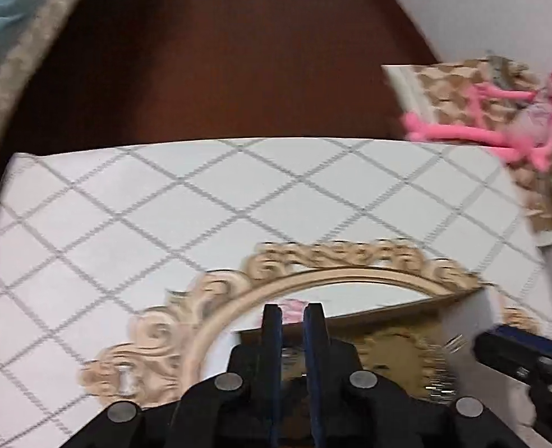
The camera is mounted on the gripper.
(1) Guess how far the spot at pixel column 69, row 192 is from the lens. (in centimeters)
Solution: 27.9 cm.
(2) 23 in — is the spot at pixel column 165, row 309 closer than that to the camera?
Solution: Yep.
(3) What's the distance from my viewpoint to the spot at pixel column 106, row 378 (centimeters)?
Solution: 21.8 cm.
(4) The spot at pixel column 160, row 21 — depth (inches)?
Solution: 43.2 in.
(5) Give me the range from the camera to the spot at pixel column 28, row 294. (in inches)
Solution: 9.2 in.
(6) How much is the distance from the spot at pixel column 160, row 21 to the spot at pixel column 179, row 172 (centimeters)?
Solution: 113.8 cm.
